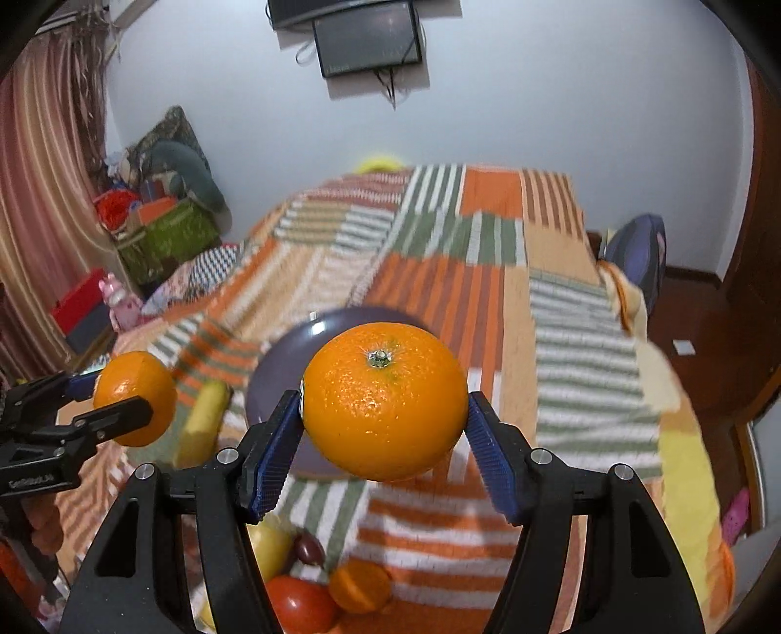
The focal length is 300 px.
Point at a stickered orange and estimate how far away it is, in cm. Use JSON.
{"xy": [383, 388], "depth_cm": 9.4}
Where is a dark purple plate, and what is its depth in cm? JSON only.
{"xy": [277, 373], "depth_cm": 29.8}
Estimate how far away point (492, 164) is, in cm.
107.8
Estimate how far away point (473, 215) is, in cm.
44.9
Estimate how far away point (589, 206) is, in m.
1.072
